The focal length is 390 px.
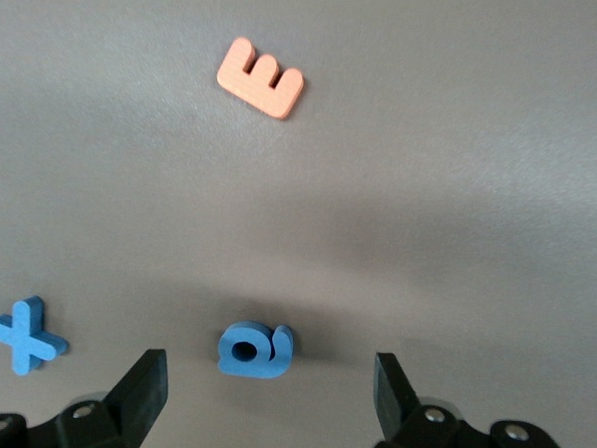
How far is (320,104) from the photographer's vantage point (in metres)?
0.16

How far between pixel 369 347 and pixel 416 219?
0.06m

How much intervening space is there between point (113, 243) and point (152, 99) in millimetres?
67

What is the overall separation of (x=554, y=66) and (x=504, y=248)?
7.4 centimetres

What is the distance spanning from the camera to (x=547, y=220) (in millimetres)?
161

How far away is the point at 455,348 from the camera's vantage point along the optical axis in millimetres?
173

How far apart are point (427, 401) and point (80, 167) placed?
191 mm

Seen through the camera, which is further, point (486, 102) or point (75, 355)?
point (75, 355)

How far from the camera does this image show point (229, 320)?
0.18 metres

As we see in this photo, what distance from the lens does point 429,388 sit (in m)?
0.18

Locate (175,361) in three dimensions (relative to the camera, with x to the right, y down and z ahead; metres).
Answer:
(-0.059, 0.066, 0.183)

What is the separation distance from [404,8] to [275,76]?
5.7cm

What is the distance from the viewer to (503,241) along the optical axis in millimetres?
164

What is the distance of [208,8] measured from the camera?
0.16 metres

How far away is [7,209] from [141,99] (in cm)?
8.3

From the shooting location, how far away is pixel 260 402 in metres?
0.18

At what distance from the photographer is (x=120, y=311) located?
0.18 metres

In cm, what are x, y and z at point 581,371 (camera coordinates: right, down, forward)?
(12.6, 6.6, 17.1)

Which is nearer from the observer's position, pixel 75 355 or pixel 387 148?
pixel 387 148

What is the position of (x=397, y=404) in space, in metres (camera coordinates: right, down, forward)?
(0.030, 0.055, 0.117)
